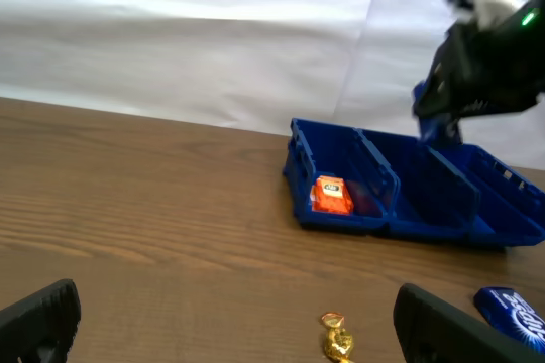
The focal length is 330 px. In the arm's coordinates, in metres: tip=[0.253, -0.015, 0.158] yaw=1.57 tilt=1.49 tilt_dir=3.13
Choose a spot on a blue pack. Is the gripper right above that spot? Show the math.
Blue pack: pixel (507, 312)
Where the gripper would land: below the picture
Error right in the picture ≈ 0.278 m
Error up in the picture ≈ 0.140 m
Picture right, in the arm's axes = (cos(yaw), sin(yaw)) = (cos(1.57), sin(1.57)) = (0.001, 1.000)
Picture up, in the arm's axes = (-sin(yaw), cos(yaw)) = (-1.000, 0.001)
Move = error right × picture right + error up × picture up = 0.278 × (0.001, 1.000) + 0.140 × (-1.000, 0.001) = (-0.140, 0.278) m
Goal = tip + move = (0.253, -0.015) + (-0.140, 0.278) = (0.113, 0.263) m
Length of the move = √((-0.140)² + 0.278²) = 0.311 m
Lined up (within 0.02 m)? 0.311 ≥ 0.02, so no
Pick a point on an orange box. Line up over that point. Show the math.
Orange box: pixel (330, 193)
Where the gripper would land: below the picture
Error right in the picture ≈ 0.142 m
Error up in the picture ≈ 0.294 m
Picture right, in the arm's axes = (cos(yaw), sin(yaw)) = (cos(1.57), sin(1.57)) = (0.001, 1.000)
Picture up, in the arm's axes = (-sin(yaw), cos(yaw)) = (-1.000, 0.001)
Move = error right × picture right + error up × picture up = 0.142 × (0.001, 1.000) + 0.294 × (-1.000, 0.001) = (-0.294, 0.142) m
Goal = tip + move = (0.253, -0.015) + (-0.294, 0.142) = (-0.041, 0.127) m
Length of the move = √((-0.294)² + 0.142²) = 0.326 m
Lined up to begin with (within 0.02 m)? 0.326 ≥ 0.02, so no
